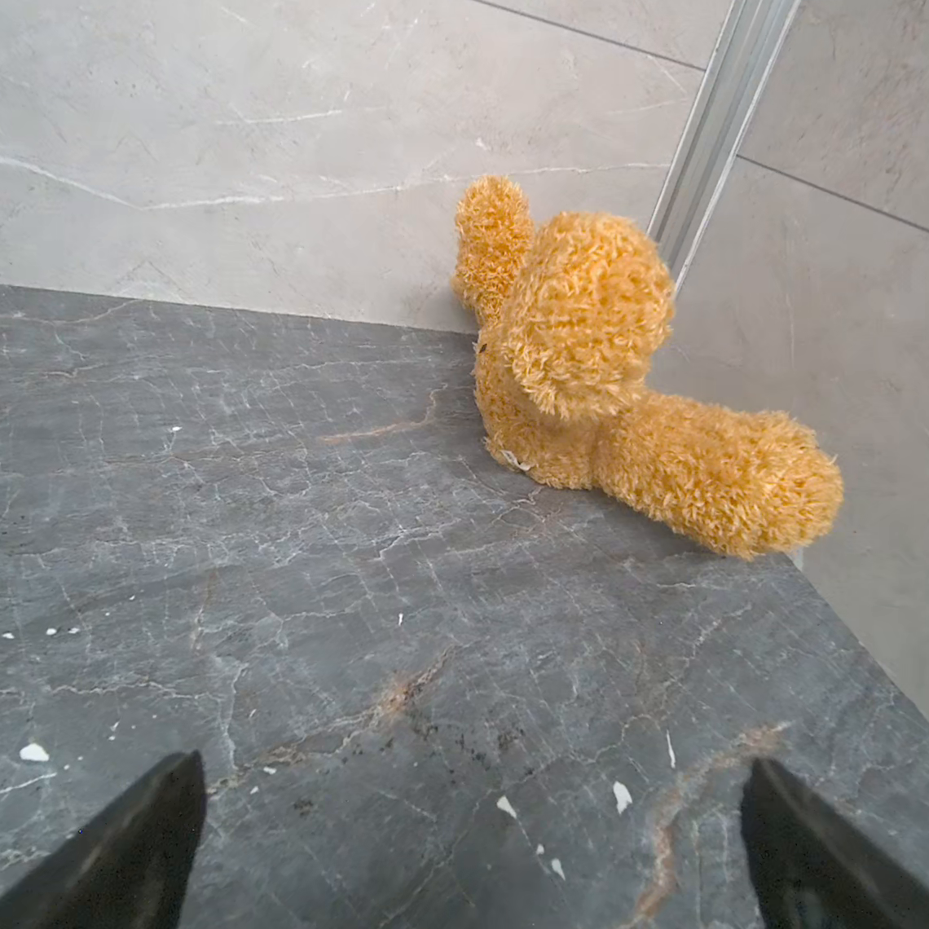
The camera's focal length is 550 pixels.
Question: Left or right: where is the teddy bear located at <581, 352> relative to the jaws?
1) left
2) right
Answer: 2)

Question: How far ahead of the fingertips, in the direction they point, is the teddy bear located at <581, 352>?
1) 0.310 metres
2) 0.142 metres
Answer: 2)

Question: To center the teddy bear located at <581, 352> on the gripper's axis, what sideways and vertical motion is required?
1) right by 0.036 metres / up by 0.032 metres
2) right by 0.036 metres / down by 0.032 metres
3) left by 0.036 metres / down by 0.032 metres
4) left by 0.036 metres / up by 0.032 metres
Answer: 1)

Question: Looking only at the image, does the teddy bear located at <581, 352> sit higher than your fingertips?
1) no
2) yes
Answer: 2)

